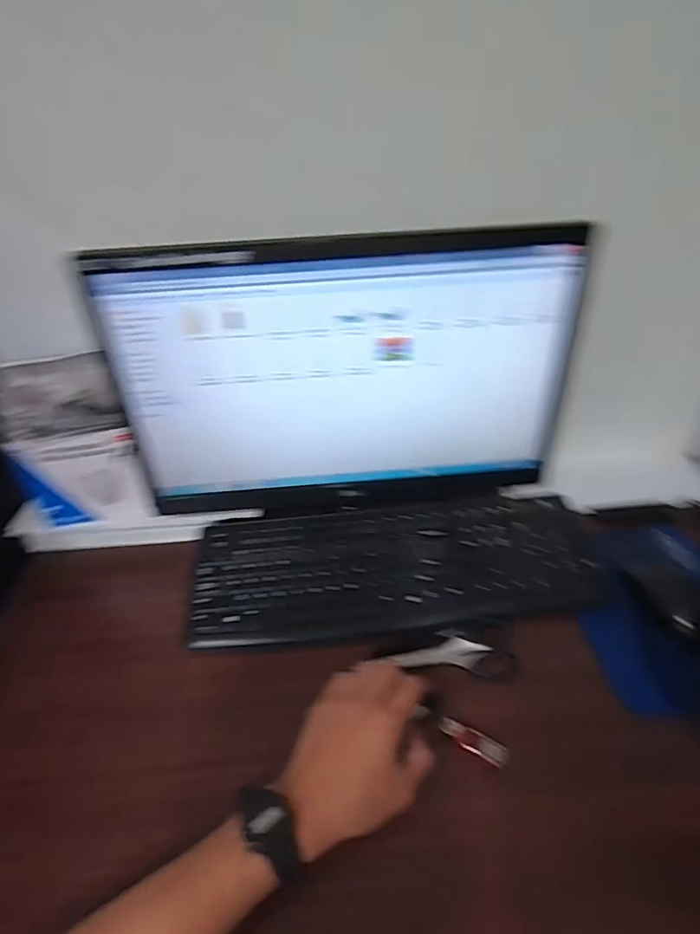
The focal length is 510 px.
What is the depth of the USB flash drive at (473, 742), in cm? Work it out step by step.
Opposite edges: (438, 723), (507, 761)
Actual size ≈ 6.7 cm
Size in the image = √((507 - 438)² + (761 - 723)²) = 79 px
Distance from the camera = focal length × actual size / size in the image = 510 × 6.7 / 79 = 43.3 cm
